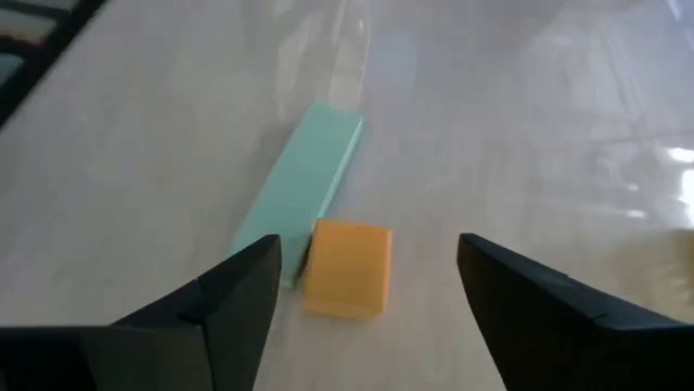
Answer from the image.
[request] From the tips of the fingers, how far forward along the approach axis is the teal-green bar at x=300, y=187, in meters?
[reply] 0.047 m
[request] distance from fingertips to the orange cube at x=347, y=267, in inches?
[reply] 0.7 in
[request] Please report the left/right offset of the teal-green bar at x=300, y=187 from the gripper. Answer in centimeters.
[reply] 2.9 cm to the left
